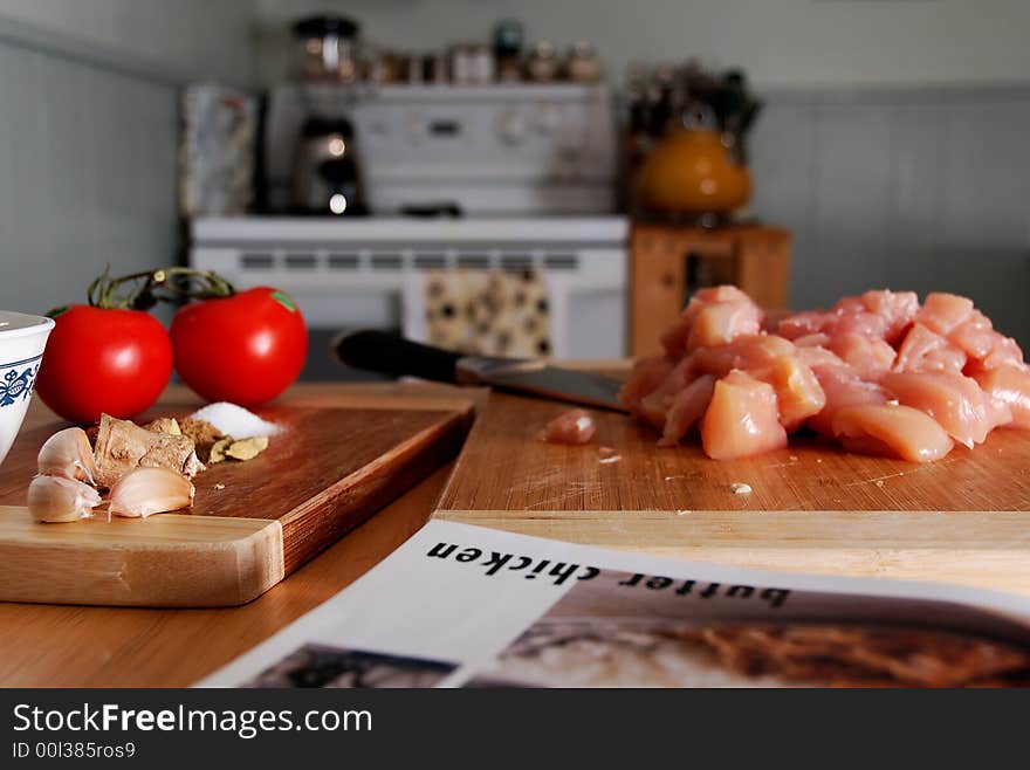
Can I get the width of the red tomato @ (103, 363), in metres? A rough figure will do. 0.07 m
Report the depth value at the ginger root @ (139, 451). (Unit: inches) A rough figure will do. 28 in
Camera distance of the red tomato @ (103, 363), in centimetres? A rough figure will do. 84 cm
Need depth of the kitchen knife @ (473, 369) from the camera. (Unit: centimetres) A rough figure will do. 96 cm
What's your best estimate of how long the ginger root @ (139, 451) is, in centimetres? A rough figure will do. 5 cm
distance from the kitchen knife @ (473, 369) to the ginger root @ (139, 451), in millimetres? 284 mm
